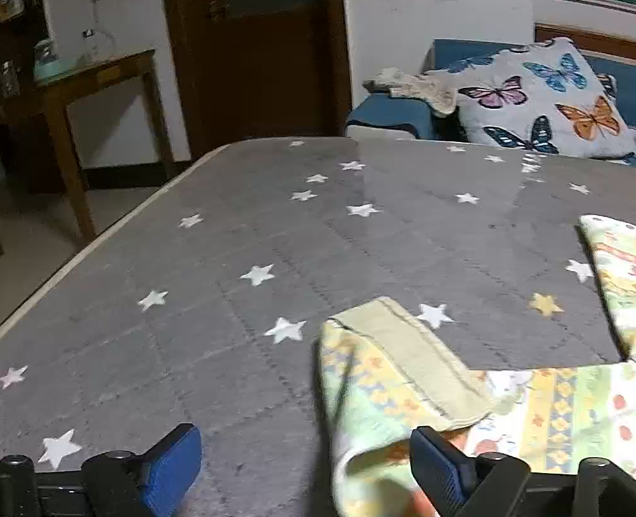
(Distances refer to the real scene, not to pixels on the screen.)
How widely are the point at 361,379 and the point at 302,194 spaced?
0.912ft

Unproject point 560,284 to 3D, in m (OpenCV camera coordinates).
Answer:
(0.165, 0.014, 0.292)

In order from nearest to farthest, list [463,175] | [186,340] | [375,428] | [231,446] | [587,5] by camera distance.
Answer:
[375,428] < [231,446] < [186,340] < [463,175] < [587,5]

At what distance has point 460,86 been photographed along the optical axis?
146.2 centimetres

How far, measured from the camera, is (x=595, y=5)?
5.937 feet

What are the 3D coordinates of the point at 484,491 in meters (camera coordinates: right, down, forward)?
(0.033, 0.044, 0.079)

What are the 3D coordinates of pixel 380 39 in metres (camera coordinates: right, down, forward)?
(0.262, -0.932, 1.839)

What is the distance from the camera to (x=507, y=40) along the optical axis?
1689 millimetres

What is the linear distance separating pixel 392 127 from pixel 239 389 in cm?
105.8

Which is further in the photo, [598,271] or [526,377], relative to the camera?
[598,271]

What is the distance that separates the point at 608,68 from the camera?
4.837 ft

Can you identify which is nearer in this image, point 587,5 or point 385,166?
point 385,166

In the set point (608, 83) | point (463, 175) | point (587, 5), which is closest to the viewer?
point (463, 175)

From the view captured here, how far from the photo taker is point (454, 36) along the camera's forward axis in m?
1.748

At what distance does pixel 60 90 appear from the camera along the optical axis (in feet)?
5.252

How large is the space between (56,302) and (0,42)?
316.4cm

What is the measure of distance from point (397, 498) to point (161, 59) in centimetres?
241.5

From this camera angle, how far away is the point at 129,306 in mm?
311

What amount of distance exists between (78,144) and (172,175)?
705 millimetres

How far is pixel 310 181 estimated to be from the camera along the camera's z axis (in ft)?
1.573

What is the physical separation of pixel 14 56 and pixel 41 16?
1.312 ft

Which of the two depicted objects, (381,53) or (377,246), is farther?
(381,53)

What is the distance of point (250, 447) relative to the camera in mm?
201
